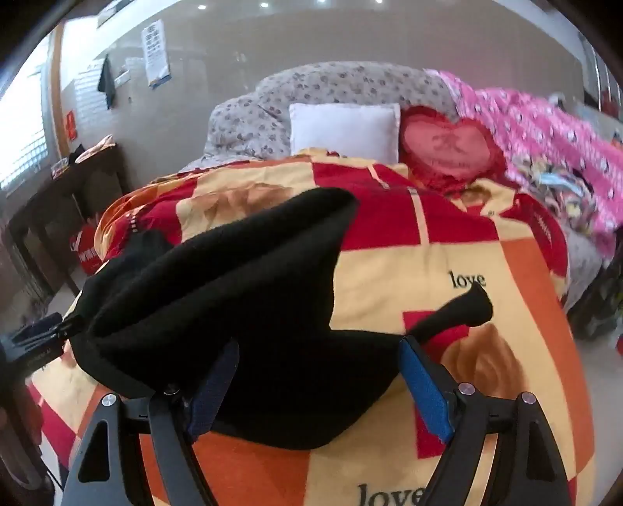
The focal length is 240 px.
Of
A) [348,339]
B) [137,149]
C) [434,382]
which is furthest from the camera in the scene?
[137,149]

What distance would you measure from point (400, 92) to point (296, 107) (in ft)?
1.24

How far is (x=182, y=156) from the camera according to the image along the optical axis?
86.3 cm

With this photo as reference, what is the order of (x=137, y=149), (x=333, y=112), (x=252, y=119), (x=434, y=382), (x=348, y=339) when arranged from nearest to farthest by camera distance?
(x=434, y=382), (x=348, y=339), (x=333, y=112), (x=252, y=119), (x=137, y=149)

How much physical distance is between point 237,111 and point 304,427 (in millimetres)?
932

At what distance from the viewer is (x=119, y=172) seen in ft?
3.76

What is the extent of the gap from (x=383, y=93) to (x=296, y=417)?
0.92m

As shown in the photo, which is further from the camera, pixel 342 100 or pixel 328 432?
pixel 342 100

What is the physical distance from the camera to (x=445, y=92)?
58.9 cm

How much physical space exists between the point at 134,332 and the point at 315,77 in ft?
2.93

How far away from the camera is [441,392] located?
0.07m

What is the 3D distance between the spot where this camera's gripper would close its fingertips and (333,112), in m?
0.75

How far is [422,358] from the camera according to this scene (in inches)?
3.58

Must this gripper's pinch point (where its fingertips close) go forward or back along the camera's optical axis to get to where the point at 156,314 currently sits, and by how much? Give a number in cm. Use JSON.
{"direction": "back", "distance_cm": 4.6}

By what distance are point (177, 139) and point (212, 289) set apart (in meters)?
1.08

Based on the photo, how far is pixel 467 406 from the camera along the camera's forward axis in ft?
0.19

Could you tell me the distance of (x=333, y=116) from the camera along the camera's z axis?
2.088 feet

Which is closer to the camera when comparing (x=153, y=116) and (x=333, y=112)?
(x=333, y=112)

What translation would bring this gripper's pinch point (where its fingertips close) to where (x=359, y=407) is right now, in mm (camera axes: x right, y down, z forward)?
(27, 44, 0)

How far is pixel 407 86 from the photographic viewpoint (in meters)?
0.61

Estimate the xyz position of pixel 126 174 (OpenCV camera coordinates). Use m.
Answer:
(-1.282, -0.696, 1.171)

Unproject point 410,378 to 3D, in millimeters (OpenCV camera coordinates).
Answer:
(44, 46, 95)

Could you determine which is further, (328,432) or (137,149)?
(137,149)

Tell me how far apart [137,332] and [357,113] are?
0.79 metres

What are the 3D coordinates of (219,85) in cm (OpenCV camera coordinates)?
(-37.0, -75.5, 67.5)

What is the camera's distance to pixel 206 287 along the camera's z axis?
9.2cm

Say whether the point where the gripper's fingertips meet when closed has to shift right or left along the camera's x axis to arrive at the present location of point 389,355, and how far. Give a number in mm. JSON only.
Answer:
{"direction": "right", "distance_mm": 41}
